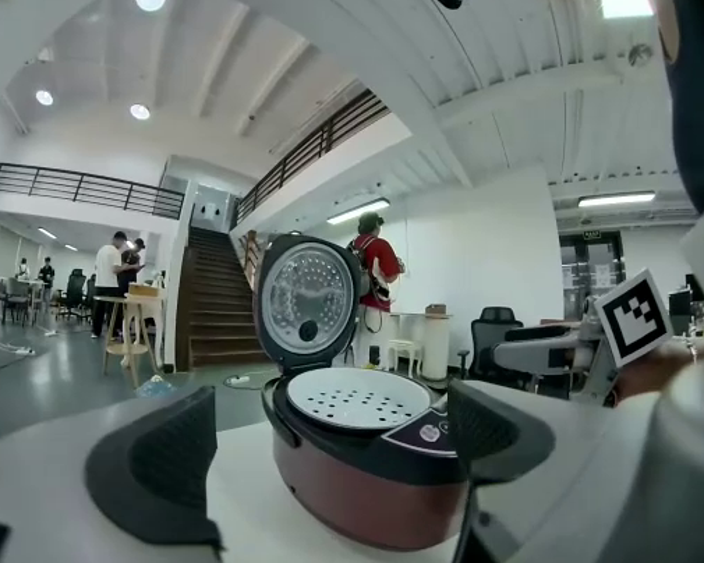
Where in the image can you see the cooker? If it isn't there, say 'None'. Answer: x=360, y=466
